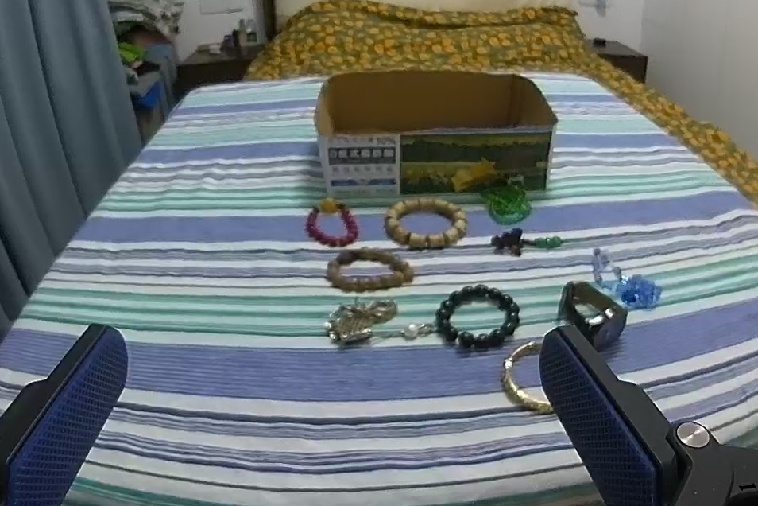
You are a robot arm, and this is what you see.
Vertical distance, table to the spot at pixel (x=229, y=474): 0 inches
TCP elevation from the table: 8 inches
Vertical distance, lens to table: 11 inches
